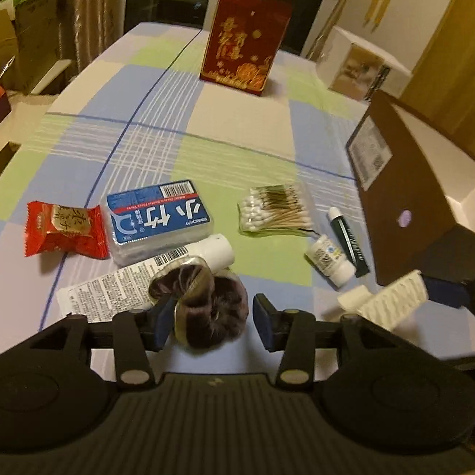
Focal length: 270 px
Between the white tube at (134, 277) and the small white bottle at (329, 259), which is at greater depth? I think the small white bottle.
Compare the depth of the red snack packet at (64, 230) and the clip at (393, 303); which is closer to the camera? The clip is the nearer one.
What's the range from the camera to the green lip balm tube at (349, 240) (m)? About 0.268 meters.
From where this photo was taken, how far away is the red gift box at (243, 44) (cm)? Its depth is about 33.4 centimeters.
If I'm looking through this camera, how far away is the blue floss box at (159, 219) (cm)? I'd say 20.8 centimeters.
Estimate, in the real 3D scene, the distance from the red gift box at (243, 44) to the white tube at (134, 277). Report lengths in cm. About 36.0 centimeters, straight-line.
